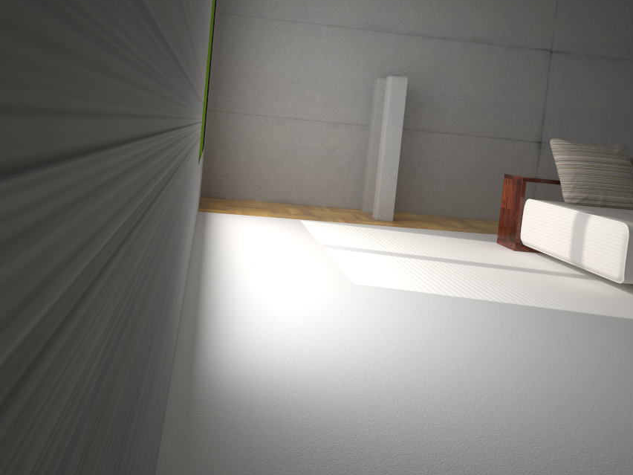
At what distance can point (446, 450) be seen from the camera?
2217mm

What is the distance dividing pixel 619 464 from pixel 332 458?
37.4 inches

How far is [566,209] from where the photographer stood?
5.66 metres

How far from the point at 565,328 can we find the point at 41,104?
154 inches

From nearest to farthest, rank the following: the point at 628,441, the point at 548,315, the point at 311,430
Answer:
the point at 311,430 < the point at 628,441 < the point at 548,315

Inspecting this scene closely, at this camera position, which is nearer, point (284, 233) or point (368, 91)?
point (284, 233)

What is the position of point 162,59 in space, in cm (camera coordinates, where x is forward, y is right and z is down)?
(85, -21, -24)

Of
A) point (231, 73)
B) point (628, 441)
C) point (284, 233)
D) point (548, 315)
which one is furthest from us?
point (231, 73)

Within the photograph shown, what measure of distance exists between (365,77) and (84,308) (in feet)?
26.9

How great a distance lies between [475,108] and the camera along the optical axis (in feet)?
28.3

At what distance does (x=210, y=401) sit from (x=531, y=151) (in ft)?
24.4

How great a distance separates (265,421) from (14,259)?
6.90 feet

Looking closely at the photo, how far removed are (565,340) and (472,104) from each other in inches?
219

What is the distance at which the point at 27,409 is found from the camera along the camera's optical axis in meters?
0.31

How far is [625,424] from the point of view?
2590mm

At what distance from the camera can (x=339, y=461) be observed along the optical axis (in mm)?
2071

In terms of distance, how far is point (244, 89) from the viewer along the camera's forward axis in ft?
26.6

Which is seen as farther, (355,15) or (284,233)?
(355,15)

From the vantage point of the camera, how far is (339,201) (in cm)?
856

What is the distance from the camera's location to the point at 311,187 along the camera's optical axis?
847 cm

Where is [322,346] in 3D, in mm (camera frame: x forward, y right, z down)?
(3085, 27, 496)

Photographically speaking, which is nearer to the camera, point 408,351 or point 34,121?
point 34,121

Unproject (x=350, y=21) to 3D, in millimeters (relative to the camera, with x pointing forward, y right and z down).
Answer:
(8163, 435, -2750)
